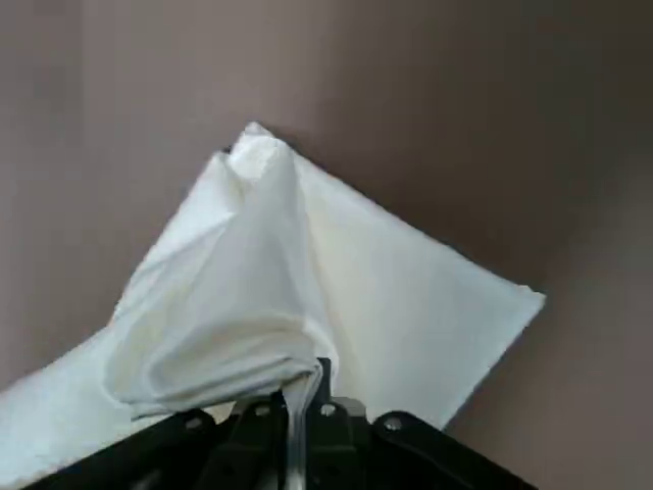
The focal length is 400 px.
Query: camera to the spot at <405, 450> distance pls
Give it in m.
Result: 0.094 metres
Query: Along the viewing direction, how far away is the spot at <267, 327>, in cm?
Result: 13.7 centimetres
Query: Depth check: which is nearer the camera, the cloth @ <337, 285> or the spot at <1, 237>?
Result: The cloth @ <337, 285>
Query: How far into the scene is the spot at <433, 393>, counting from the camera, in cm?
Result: 20.1 centimetres
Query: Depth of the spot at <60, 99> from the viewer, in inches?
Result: 8.2 inches
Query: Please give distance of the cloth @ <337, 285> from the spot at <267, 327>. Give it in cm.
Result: 5.4 centimetres
